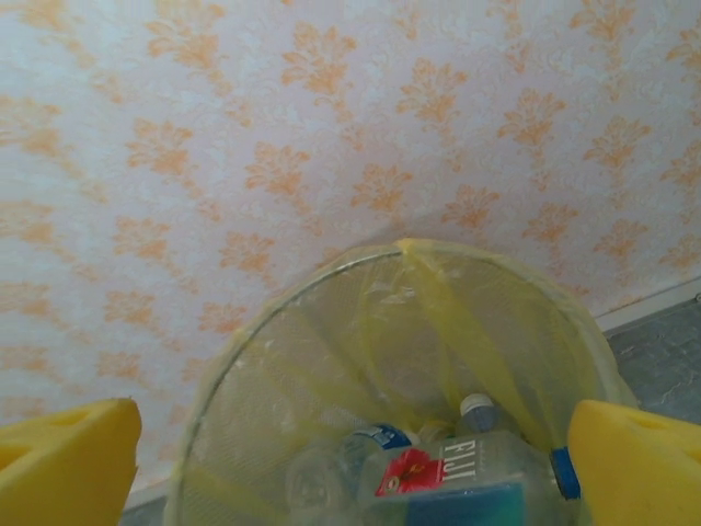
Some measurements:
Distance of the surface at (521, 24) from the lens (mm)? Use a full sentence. The estimated depth of the surface at (521, 24) from the camera is 317 mm.
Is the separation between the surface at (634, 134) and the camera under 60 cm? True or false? True.
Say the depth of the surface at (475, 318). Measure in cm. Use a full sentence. From where the picture was taken, the surface at (475, 318) is about 31.6 cm away.
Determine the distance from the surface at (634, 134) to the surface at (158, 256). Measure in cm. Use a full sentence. The segment joining the surface at (634, 134) and the surface at (158, 256) has a length of 45.7 cm.
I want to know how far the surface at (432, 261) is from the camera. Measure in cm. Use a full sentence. The distance between the lens and the surface at (432, 261) is 30.4 cm.
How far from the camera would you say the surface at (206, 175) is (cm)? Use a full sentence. The camera sees the surface at (206, 175) at a depth of 36.1 cm.
